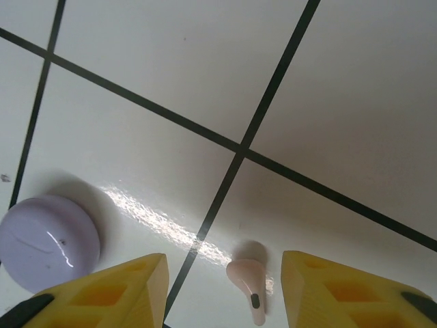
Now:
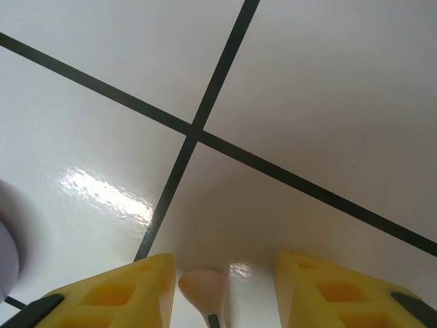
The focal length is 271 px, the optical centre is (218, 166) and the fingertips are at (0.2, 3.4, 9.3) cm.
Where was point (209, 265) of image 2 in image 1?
[250, 256]
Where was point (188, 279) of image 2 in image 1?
[234, 267]
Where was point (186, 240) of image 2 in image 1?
[232, 235]
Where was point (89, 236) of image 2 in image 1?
[155, 229]
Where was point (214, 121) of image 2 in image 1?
[258, 141]
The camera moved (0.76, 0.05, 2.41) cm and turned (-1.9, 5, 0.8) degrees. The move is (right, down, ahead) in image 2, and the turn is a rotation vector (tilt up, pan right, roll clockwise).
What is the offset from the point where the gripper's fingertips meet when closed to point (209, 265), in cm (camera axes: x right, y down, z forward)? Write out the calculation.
In image 1: (250, 256)
Lens distortion: small
Corrected for the turn = (250, 256) rotated by (1.9, -5, -0.8) degrees = (227, 245)
Shift in y = 245 - 265 = -20 px
Pixels from centre = 245 - 166 = 79 px
Depth = (focal length * move down - pixels from centre * move ahead) / shift = (271 * 0.05 - 79 * 2.41) / (-20) = (13.55 - 190.39) / (-20) = -176.84 / (-20) = 8.8 cm
Right of the camera = (x - centre x) * depth / focal length = (209 - 218) * 8.8 / 271 = -0.3 cm
Down from the camera = (y - centre y) * depth / focal length = (265 - 166) * 8.8 / 271 = 3.2 cm
Offset = (right, down, depth) - fingertips = (-0.3, 3.2, 8.8) - (0.2, 3.4, 9.3) = (-0.5, -0.2, -0.5) cm
Between the fingers? yes
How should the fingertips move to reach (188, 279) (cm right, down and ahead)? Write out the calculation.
In image 1: (234, 267)
Lens distortion: small
Corrected for the turn = (234, 267) rotated by (1.9, -5, -0.8) degrees = (212, 257)
Shift in x = 212 - 188 = 24 px
Pixels from centre = 212 - 218 = -6 px
Depth = (focal length * move right - pixels from centre * move ahead) / shift = (271 * 0.76 - (-6) * 2.41) / 24 = (205.96 - (-14.46)) / 24 = 220.42 / 24 = 9.2 cm
Right of the camera = (x - centre x) * depth / focal length = (188 - 218) * 9.2 / 271 = -1.0 cm
Down from the camera = (y - centre y) * depth / focal length = (279 - 166) * 9.2 / 271 = 3.8 cm
Offset = (right, down, depth) - fingertips = (-1.0, 3.8, 9.2) - (0.2, 3.4, 9.3) = (-1.2, 0.4, -0.1) cm
Between the fingers? yes
